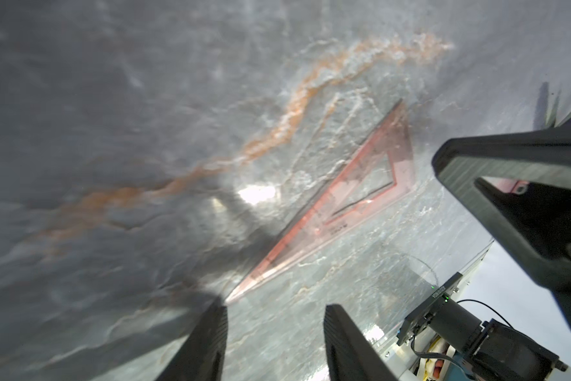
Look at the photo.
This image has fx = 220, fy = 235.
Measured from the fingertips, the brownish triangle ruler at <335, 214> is 5.5 cm away.
